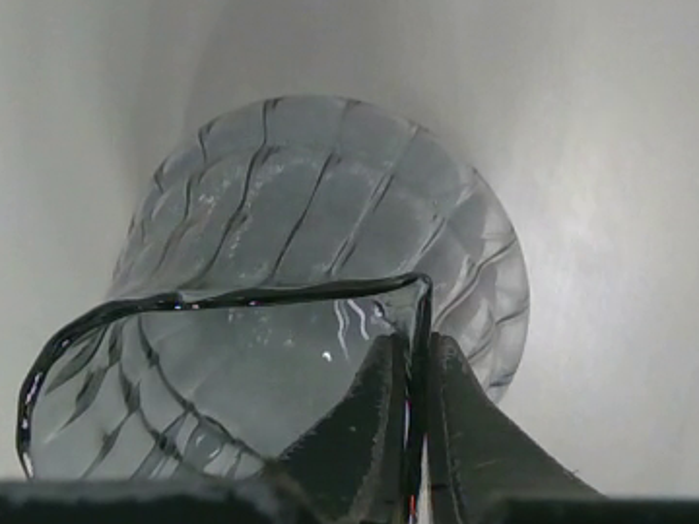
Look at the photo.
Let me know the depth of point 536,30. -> 0.216m
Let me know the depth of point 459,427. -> 0.094m
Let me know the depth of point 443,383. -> 0.112m
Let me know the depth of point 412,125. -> 0.220m
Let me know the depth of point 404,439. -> 0.092m
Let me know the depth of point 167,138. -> 0.238m
